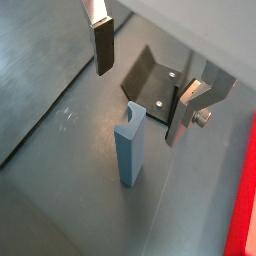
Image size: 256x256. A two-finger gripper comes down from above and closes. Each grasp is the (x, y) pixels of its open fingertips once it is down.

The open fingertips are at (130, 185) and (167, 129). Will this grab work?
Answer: No

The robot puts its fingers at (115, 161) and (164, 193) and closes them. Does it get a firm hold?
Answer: No

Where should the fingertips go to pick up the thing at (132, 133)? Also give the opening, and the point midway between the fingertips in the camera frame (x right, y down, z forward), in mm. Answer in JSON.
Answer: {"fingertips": [[119, 116], [146, 164]], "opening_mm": 66, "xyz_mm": [8, 10, 203]}

